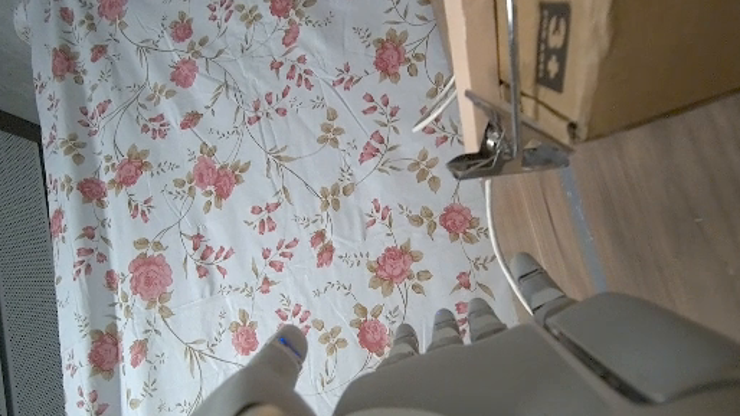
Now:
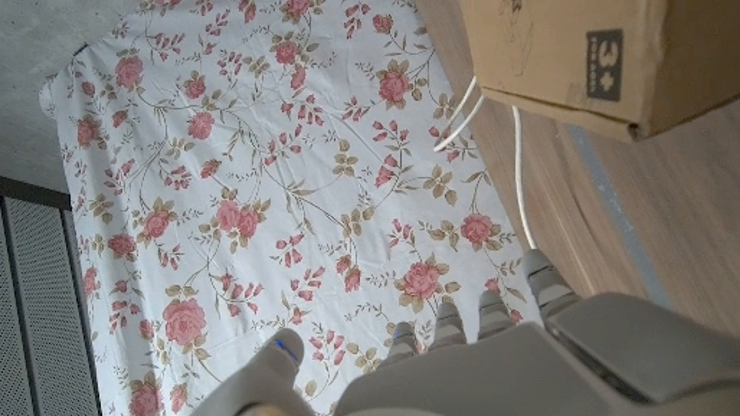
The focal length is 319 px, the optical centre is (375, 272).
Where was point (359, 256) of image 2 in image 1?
[334, 233]
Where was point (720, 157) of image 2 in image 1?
[678, 175]
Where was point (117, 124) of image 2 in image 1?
[95, 59]
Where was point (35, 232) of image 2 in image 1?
[10, 166]
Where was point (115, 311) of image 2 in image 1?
[80, 258]
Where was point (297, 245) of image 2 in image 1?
[272, 213]
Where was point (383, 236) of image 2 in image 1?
[361, 215]
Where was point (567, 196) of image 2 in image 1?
[541, 197]
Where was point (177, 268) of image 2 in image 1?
[148, 221]
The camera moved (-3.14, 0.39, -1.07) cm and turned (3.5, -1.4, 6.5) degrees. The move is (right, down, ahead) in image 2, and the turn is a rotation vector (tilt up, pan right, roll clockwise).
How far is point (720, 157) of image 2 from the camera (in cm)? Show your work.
Match in image 1: (678, 175)
Lens distortion: small, but non-square pixels can throw off triangulation
Depth ≈ 15.4 cm
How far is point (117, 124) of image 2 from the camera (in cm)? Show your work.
Match in image 1: (95, 59)
Lens distortion: small, but non-square pixels can throw off triangulation
Depth ≈ 71.2 cm
